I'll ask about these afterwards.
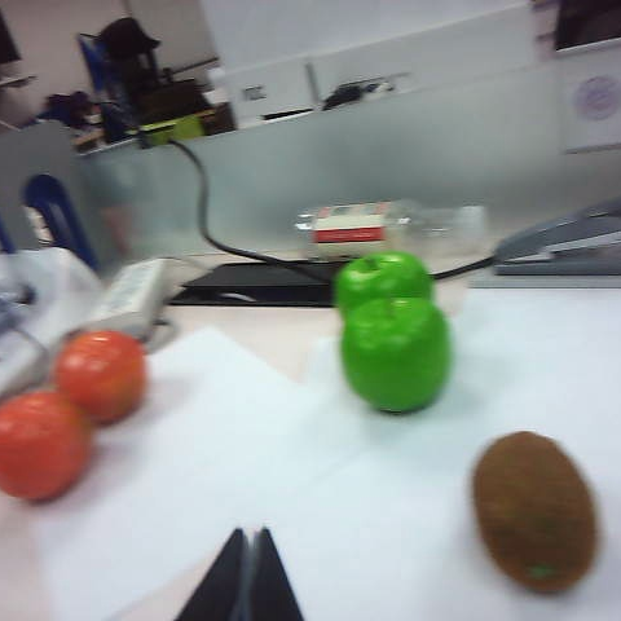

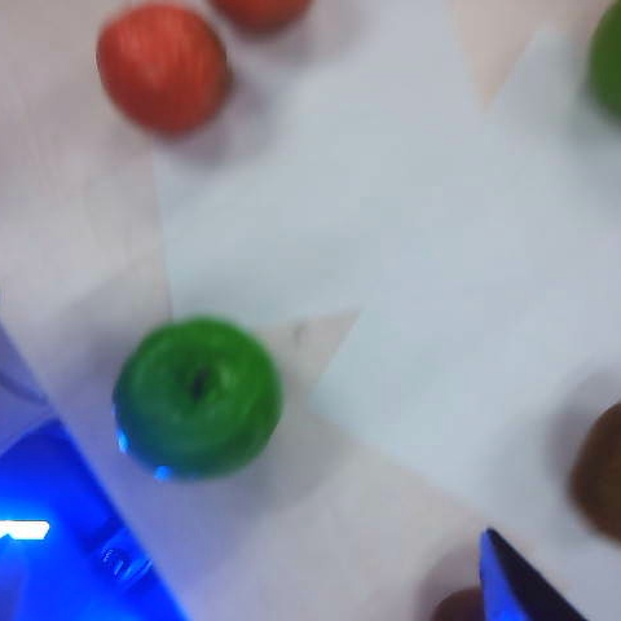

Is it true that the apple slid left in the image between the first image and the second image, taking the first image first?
yes
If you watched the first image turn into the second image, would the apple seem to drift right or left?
left
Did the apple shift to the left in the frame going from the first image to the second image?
yes
